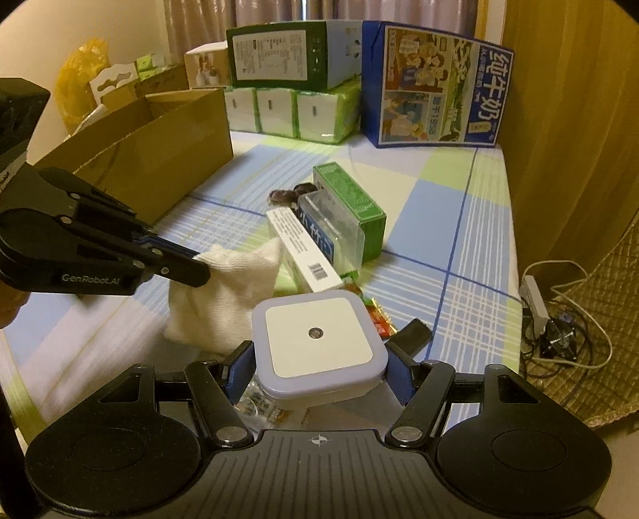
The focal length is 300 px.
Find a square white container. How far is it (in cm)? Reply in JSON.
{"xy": [302, 370], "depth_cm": 12.0}
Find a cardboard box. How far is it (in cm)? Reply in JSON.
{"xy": [156, 148], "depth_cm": 31.7}
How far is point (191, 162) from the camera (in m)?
0.390
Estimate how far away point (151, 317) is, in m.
0.267
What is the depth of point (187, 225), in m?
0.362
